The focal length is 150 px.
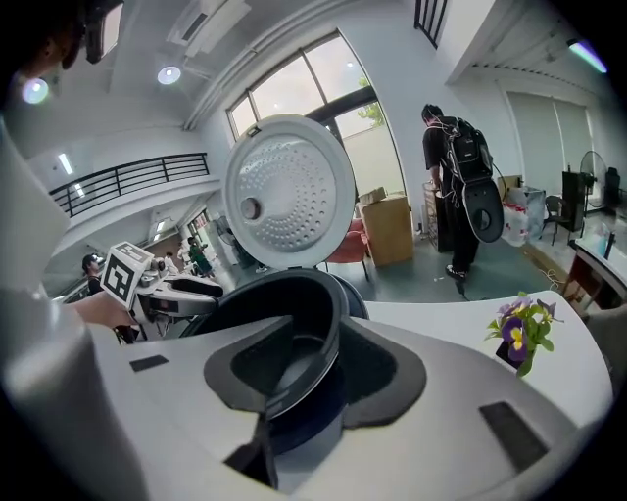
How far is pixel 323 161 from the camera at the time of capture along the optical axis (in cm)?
19.1

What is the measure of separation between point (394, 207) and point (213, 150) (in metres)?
4.79

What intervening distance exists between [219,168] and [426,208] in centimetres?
487.3

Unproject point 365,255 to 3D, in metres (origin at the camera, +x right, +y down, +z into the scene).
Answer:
(0.771, 0.171, 2.171)

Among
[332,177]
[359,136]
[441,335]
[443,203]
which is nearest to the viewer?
[332,177]

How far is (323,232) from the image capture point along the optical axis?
0.778ft

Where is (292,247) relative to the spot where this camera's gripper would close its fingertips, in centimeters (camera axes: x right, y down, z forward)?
(-3.4, -4.9, 16.2)

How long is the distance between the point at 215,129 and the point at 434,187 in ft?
16.84

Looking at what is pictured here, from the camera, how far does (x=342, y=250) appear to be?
1.61 m

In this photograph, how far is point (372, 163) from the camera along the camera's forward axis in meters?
2.41

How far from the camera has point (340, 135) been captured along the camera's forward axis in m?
2.40

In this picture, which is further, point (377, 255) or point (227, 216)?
point (377, 255)

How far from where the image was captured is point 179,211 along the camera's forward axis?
162.80 inches

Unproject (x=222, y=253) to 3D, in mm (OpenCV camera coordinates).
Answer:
(-2982, 304, 4356)

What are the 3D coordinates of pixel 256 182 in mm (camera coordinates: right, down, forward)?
(-108, -115, 252)

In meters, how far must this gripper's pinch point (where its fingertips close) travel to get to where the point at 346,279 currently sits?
1.80

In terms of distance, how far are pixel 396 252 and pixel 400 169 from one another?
5.258 feet

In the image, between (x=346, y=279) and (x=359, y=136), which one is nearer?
(x=346, y=279)

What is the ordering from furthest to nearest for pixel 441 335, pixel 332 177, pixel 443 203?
pixel 443 203, pixel 441 335, pixel 332 177

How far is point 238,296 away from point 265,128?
0.27 meters

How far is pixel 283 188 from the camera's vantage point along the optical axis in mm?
238

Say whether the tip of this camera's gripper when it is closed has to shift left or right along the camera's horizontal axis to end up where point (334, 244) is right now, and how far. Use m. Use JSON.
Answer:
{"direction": "right", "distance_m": 0.037}

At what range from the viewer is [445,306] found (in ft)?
0.94

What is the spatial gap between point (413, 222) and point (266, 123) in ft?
9.05

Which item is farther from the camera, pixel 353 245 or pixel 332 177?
pixel 353 245

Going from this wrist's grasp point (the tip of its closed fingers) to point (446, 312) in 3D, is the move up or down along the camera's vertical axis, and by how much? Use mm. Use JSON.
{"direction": "down", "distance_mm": 114}

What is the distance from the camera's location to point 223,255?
4.37m
